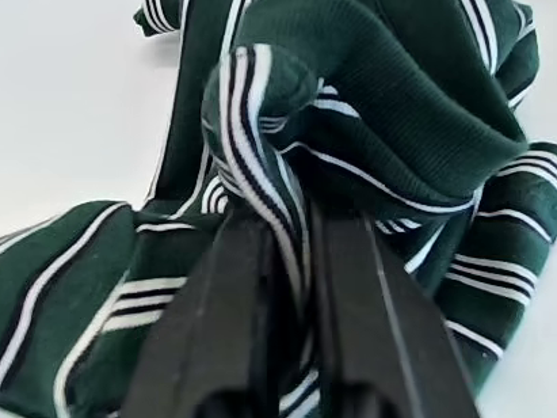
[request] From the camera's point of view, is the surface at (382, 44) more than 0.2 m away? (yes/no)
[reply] no
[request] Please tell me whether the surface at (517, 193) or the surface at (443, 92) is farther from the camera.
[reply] the surface at (517, 193)
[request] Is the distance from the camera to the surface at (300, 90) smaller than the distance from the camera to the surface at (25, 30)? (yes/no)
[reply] yes
